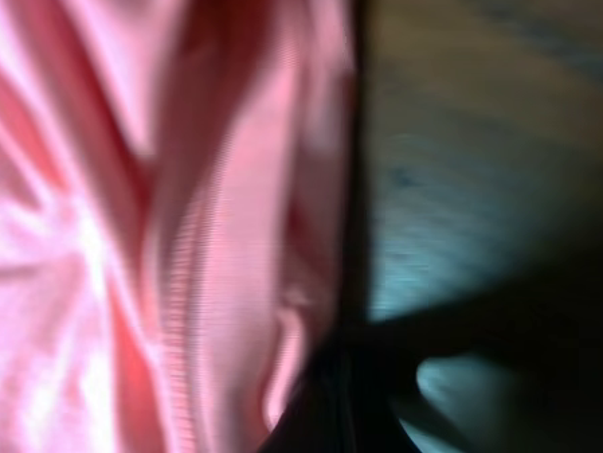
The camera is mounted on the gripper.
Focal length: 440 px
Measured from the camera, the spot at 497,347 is 79 mm away.
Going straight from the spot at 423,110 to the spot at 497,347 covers 47 mm.
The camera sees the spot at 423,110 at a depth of 82 mm.
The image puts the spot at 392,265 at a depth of 89 mm.
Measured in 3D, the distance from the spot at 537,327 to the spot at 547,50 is 48 mm.
